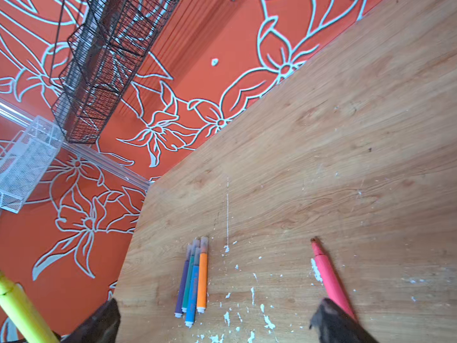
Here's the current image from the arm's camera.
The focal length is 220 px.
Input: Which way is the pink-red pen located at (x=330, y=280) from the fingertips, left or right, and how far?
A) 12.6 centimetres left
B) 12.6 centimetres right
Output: B) 12.6 centimetres right
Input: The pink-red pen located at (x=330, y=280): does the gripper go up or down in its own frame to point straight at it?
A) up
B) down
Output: B) down
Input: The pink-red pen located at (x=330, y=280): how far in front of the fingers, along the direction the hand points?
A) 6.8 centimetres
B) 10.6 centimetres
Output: B) 10.6 centimetres
